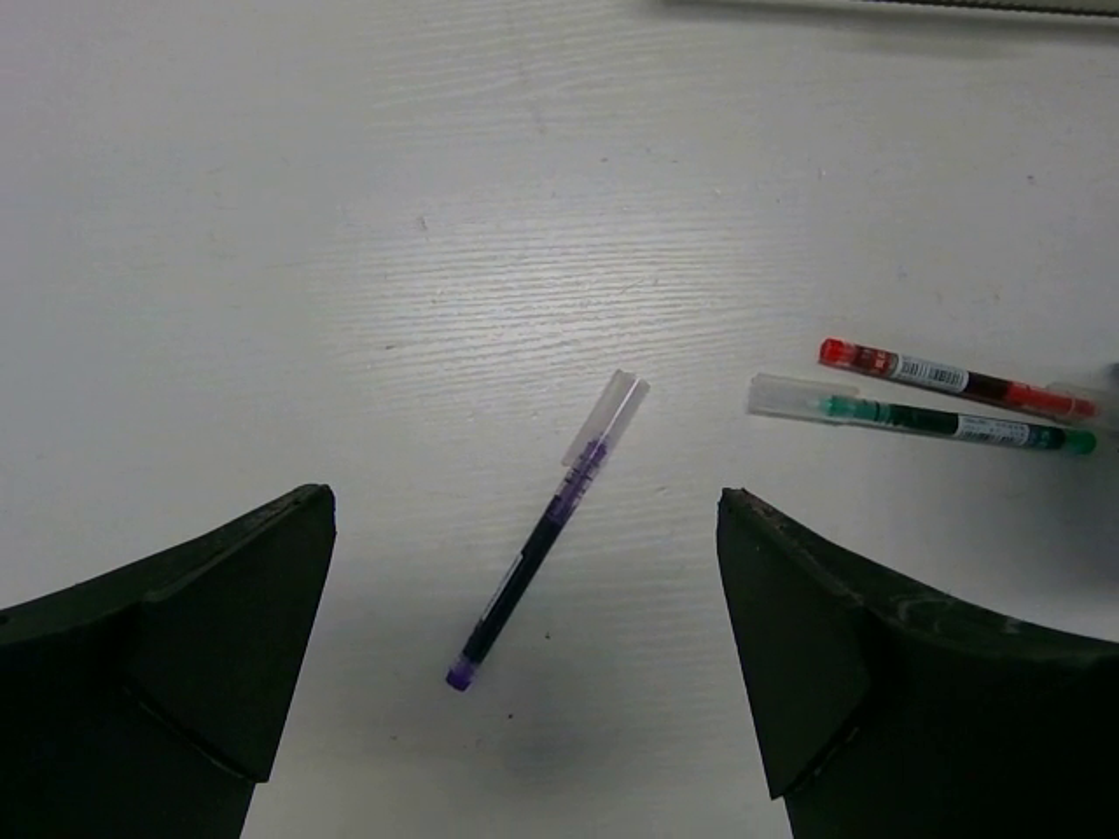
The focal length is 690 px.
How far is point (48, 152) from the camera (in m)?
0.274
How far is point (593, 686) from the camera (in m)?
0.274
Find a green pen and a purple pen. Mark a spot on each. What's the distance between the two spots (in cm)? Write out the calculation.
Green pen: pixel (927, 420), depth ≈ 27.4 cm
Purple pen: pixel (542, 533), depth ≈ 27.1 cm
Difference in the image plane ≈ 16.1 cm
Depth difference = 27.4 - 27.1 = 0.3 cm
Straight-line distance = sqrt(difference in the image plane^2 + depth difference^2) = sqrt(16.1^2 + 0.3^2) = 16.1 cm
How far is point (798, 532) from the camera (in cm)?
11.4
